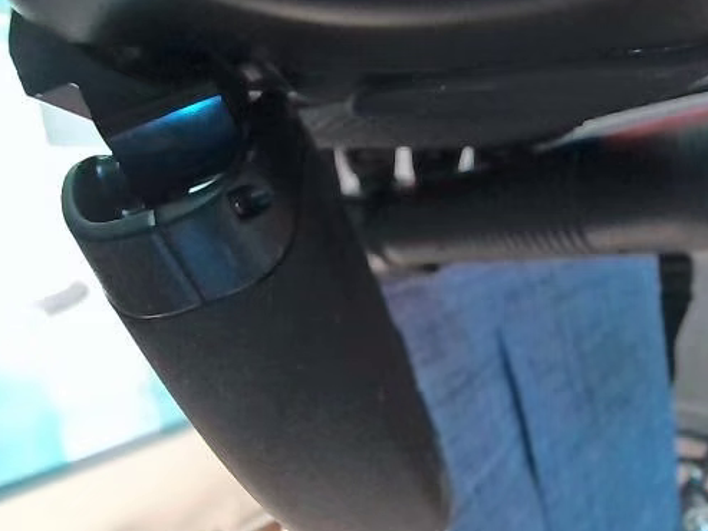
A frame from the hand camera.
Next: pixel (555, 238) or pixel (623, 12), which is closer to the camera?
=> Pixel (623, 12)
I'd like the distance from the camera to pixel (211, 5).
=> 49 millimetres
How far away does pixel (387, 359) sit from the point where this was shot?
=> 70 millimetres
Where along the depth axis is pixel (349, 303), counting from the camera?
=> 66 millimetres
